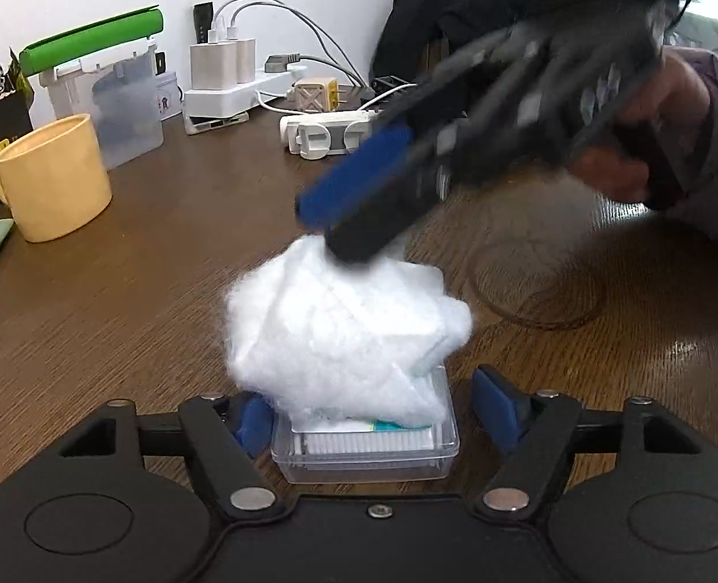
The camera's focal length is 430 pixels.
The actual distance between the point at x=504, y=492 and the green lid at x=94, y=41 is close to 46 cm.
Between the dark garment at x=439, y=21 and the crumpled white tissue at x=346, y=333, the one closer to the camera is the crumpled white tissue.
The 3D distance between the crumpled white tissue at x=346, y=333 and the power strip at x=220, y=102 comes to 42 cm.
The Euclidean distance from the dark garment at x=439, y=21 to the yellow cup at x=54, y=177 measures 95 cm.
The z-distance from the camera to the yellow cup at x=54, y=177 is 26 cm.
